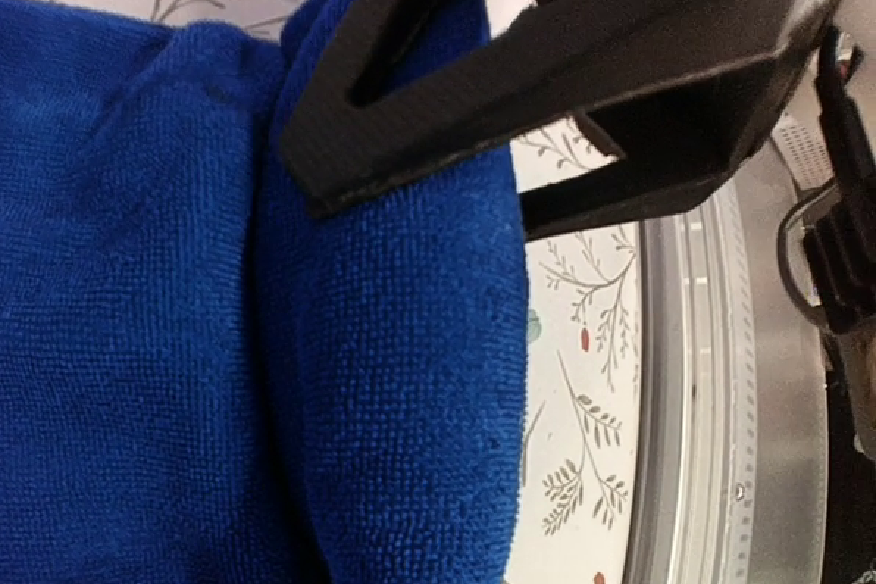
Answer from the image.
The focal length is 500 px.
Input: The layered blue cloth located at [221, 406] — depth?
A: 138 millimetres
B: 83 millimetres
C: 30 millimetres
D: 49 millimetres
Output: B
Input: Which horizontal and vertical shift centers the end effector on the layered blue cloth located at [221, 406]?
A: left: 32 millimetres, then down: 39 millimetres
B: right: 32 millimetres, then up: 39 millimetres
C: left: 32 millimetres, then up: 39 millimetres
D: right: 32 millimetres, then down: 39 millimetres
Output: C
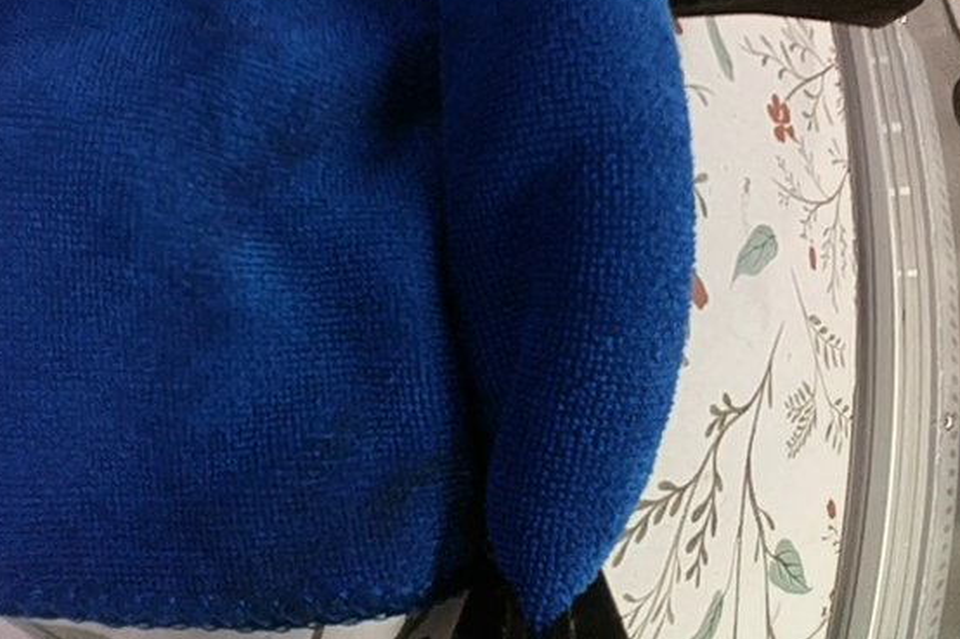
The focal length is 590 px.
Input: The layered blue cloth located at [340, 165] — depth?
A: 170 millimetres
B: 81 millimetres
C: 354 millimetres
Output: B
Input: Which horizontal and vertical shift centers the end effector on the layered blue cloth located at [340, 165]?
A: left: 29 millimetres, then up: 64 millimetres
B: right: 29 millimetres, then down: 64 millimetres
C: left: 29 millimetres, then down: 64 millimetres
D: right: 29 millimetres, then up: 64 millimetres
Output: A
